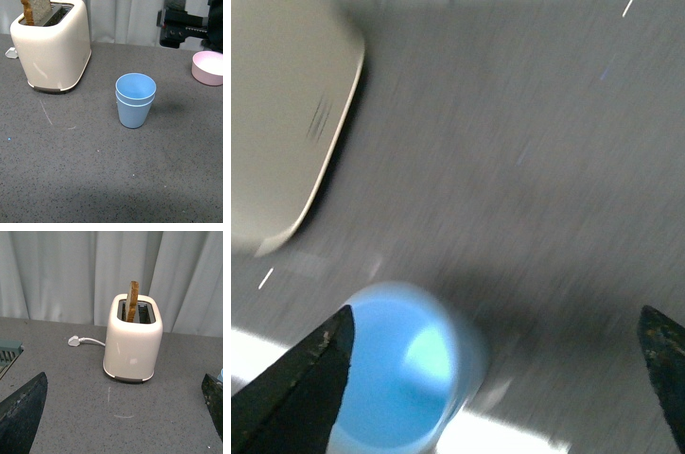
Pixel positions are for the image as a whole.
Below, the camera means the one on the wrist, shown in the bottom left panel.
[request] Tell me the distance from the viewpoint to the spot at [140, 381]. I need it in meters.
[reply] 0.483 m.
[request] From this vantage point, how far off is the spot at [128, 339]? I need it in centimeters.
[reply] 41.4 cm.
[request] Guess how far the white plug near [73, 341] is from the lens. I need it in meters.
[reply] It's about 0.609 m away.
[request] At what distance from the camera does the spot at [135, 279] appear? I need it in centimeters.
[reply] Roughly 63.0 cm from the viewpoint.
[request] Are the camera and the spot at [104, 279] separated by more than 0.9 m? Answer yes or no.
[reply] No.
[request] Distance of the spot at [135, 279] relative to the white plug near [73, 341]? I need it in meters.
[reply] That's roughly 0.293 m.
